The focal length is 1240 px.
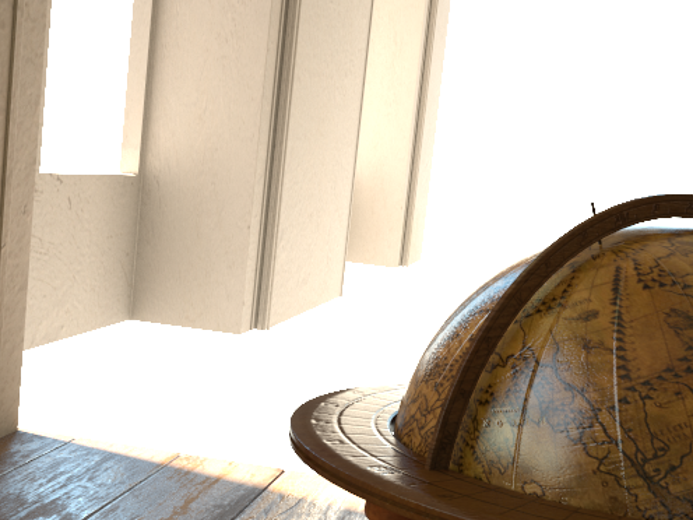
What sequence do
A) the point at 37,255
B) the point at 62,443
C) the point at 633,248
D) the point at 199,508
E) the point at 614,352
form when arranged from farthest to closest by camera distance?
1. the point at 37,255
2. the point at 62,443
3. the point at 199,508
4. the point at 633,248
5. the point at 614,352

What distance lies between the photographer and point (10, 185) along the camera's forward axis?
531 centimetres

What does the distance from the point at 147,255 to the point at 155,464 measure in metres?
4.39

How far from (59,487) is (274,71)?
17.5 ft

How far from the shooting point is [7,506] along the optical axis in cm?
465

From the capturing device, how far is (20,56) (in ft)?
17.3

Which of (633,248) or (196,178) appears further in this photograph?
(196,178)

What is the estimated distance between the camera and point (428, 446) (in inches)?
78.1

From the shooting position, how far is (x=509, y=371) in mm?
1899

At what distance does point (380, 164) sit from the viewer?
17271 mm

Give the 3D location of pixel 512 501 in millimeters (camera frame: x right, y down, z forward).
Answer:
(237, 345, 1755)

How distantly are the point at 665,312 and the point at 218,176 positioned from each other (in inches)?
310

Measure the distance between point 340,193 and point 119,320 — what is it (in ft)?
11.4

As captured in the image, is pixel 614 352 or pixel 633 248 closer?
pixel 614 352

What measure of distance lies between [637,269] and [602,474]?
1.15 ft

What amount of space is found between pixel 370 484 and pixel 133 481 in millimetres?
3576

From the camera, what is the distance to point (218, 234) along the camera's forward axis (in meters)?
9.60

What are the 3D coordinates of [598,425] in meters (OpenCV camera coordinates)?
(0.37, 0.24, 1.79)

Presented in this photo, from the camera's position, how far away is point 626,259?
6.45 feet

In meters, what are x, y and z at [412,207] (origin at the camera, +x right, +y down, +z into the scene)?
(0.94, -0.74, 17.65)

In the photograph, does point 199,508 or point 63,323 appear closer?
point 199,508

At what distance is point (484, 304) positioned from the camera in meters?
2.06

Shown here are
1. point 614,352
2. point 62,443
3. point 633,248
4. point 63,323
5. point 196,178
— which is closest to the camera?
point 614,352
